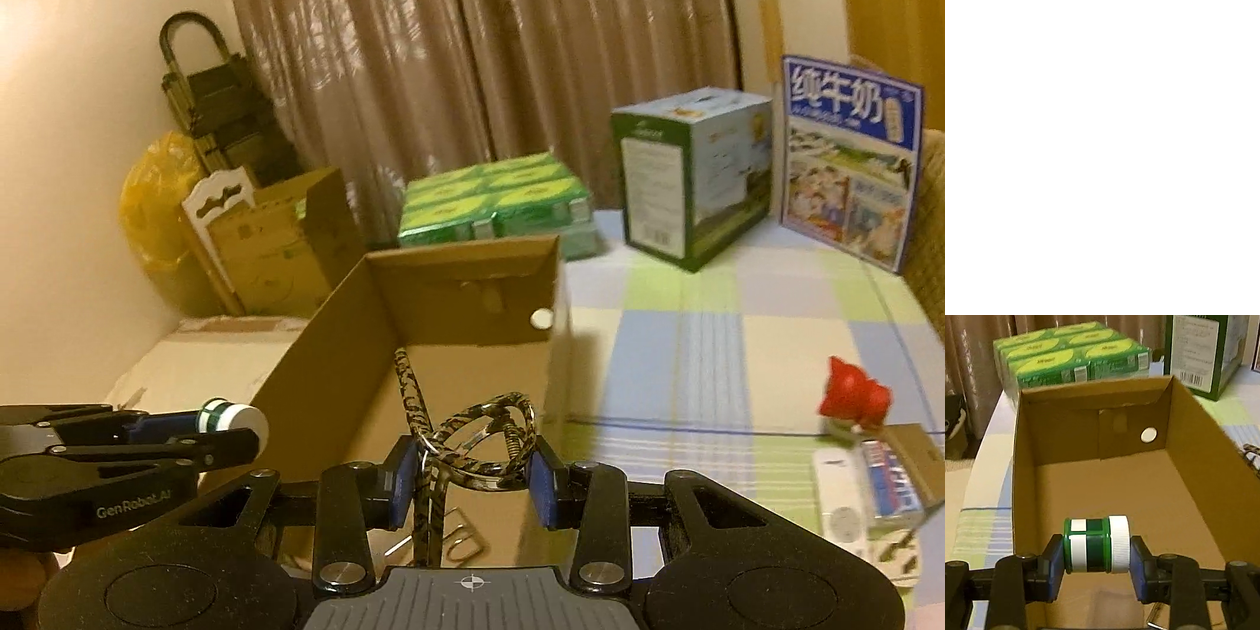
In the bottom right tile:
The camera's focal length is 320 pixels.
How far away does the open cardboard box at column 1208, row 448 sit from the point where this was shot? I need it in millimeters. 351mm
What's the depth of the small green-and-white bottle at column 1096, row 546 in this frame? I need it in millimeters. 134mm
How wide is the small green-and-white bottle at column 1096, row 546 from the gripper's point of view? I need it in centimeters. 2.9cm
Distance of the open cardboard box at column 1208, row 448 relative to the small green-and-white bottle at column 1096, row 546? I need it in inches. 10.1in
